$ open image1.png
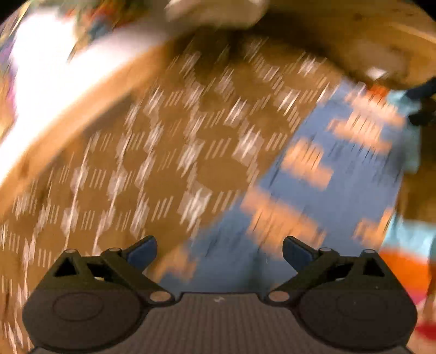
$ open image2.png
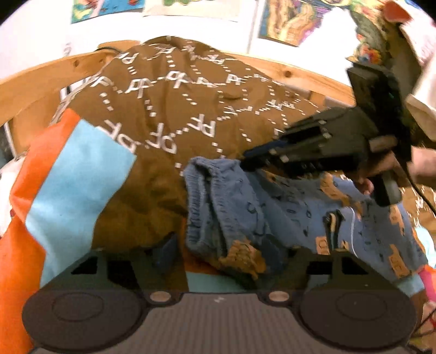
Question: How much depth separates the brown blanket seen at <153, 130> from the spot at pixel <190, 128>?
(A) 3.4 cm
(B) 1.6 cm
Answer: (A)

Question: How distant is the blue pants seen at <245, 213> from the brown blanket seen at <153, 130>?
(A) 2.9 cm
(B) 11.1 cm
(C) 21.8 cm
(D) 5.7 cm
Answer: (B)

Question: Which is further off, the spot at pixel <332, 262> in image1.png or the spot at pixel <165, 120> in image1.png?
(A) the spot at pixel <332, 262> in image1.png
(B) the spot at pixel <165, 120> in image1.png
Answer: (B)

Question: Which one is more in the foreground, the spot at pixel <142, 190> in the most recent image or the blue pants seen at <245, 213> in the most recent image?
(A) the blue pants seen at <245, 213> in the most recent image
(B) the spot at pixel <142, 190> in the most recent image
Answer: (B)

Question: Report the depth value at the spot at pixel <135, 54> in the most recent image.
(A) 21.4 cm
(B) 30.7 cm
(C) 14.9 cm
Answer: (A)

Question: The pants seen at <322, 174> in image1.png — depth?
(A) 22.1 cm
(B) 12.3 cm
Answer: (A)

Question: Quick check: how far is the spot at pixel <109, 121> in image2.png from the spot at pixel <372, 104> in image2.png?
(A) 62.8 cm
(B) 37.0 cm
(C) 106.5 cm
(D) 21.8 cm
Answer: (D)

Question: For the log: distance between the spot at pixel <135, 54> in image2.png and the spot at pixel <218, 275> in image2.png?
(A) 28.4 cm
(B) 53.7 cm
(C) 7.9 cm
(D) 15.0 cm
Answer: (A)

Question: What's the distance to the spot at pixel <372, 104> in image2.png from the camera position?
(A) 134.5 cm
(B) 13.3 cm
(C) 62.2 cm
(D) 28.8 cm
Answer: (B)

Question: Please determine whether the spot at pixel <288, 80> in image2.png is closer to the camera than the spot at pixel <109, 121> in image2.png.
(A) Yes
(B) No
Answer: (B)

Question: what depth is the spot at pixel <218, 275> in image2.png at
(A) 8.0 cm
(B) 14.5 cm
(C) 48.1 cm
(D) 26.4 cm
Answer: (B)

